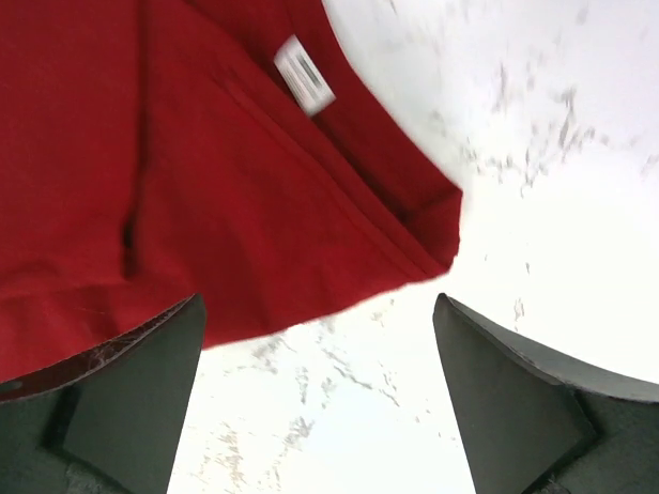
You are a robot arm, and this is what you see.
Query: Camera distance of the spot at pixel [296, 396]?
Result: 0.234 m
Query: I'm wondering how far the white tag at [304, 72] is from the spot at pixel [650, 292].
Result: 0.191 m
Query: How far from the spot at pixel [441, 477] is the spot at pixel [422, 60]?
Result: 0.225 m
